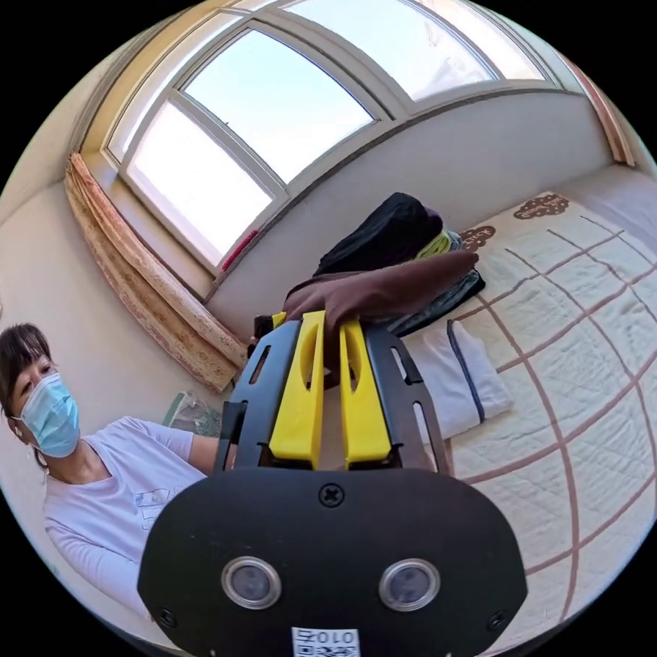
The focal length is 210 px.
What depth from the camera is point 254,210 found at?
0.944 m

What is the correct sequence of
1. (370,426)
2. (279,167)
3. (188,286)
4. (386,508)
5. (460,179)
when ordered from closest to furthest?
(386,508) → (370,426) → (460,179) → (279,167) → (188,286)

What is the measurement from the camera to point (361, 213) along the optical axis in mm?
731

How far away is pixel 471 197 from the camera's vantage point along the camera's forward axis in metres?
0.588

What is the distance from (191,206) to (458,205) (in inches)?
54.69

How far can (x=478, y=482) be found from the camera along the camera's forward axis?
218 millimetres

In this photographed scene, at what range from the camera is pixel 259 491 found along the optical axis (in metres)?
0.042

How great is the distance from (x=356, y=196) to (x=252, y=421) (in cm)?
84.3

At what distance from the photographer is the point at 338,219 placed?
0.762 meters

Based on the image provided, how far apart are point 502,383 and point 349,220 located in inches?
29.29

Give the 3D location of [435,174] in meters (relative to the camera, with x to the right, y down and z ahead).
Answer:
(0.391, -0.581, 0.583)

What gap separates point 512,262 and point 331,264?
55.7 cm

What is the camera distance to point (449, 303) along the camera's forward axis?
0.494 metres

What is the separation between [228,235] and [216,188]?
0.284 metres

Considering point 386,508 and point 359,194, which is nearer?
point 386,508

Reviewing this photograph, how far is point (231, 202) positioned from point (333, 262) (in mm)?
886

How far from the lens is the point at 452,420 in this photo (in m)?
0.309

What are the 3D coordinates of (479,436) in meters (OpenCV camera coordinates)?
(0.268, 0.189, 0.273)

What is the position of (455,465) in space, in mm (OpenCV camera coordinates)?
(219, 233, 264)

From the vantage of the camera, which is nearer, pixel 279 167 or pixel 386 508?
pixel 386 508

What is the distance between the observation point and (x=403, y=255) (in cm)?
42.6

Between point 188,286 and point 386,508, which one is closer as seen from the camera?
point 386,508

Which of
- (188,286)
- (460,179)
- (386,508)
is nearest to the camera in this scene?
(386,508)
